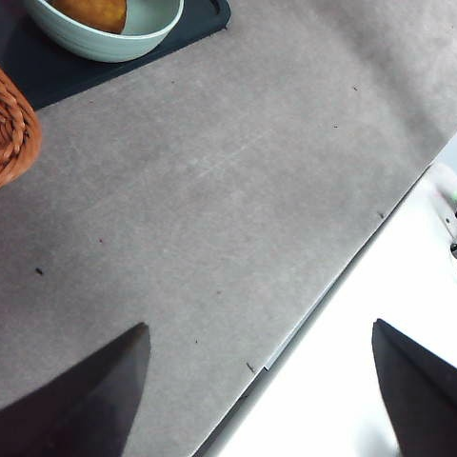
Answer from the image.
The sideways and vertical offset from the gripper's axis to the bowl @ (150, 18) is 0.094 metres left and 0.109 metres up.
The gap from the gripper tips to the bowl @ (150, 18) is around 0.327 metres.
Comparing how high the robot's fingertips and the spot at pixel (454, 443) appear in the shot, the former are higher.
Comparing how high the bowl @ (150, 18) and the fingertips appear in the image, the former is higher.
